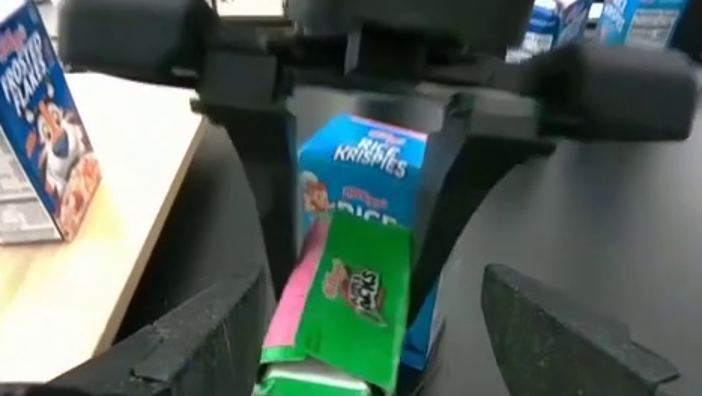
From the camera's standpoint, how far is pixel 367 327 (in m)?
0.14

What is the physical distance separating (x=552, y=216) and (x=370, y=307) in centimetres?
26.6

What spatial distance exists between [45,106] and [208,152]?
0.17 m

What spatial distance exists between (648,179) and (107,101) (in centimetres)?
45.6

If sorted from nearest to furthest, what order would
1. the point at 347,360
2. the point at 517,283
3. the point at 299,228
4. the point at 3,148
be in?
the point at 517,283, the point at 347,360, the point at 299,228, the point at 3,148

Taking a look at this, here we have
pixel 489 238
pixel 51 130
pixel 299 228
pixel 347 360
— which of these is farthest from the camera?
pixel 489 238

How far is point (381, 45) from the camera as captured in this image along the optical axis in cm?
13.8

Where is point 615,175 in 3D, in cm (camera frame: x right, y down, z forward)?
(21.9, -1.9, 41.1)

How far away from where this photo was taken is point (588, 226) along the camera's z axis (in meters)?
0.36

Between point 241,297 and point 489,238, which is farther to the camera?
point 489,238

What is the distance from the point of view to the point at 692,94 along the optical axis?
14.0 cm

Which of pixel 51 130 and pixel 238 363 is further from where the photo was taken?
pixel 51 130

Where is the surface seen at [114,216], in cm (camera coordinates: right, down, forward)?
(-15.0, 1.2, 30.3)

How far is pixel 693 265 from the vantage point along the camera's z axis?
0.33m

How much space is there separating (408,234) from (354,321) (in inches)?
1.74

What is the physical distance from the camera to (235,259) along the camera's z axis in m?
0.33

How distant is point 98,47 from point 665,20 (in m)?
0.47

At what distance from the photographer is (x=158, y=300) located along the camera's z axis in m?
0.30

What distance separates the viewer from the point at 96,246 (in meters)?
0.28

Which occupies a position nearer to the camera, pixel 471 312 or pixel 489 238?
pixel 471 312

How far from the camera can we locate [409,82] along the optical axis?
0.474ft

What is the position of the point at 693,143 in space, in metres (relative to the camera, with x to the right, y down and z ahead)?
(0.309, -0.049, 0.448)

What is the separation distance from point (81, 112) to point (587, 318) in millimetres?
417
